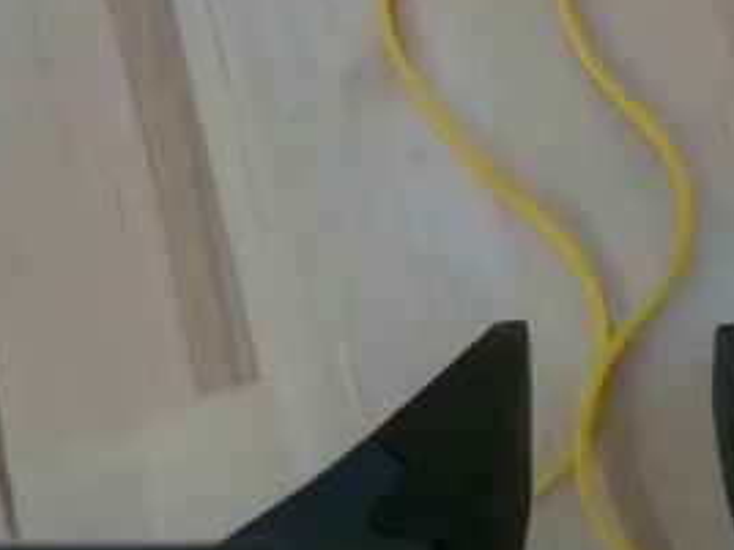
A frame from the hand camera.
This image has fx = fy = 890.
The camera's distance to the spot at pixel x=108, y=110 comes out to 16.3 cm.
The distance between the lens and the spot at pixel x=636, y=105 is 13.4 cm.
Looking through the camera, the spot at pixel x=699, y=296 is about 12.7 cm away.
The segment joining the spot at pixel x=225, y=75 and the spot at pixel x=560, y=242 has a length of 6.5 cm.
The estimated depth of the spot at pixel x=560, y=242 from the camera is 13.4 cm.
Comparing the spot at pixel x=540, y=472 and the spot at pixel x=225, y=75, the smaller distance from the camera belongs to the spot at pixel x=540, y=472.
